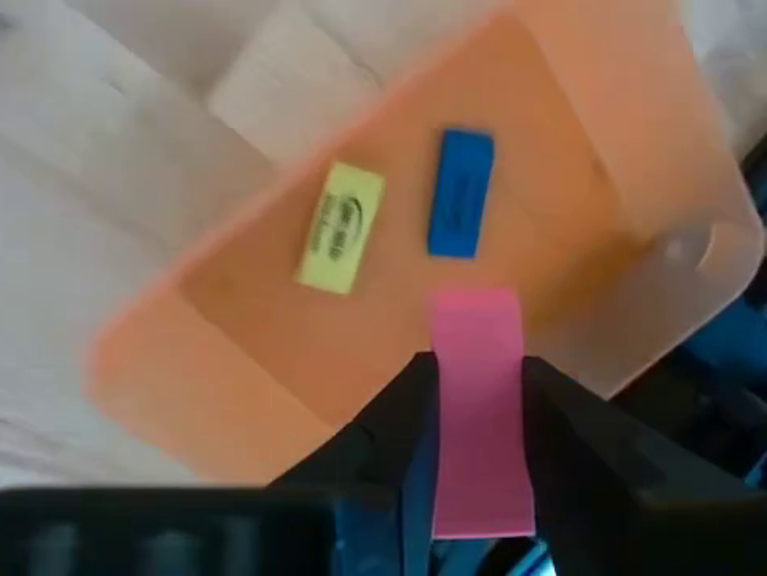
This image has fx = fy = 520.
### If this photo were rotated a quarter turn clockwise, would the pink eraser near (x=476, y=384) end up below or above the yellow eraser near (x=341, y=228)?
below

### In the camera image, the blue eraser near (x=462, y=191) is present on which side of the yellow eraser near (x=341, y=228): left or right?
right

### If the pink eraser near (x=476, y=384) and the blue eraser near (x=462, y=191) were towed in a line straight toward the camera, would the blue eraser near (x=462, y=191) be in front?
no

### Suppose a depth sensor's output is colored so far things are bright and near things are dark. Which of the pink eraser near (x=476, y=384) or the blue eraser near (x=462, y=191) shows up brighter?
the blue eraser

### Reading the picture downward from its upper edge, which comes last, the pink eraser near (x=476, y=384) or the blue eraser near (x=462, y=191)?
the pink eraser

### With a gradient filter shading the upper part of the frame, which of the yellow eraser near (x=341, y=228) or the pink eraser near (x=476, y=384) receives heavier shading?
the yellow eraser

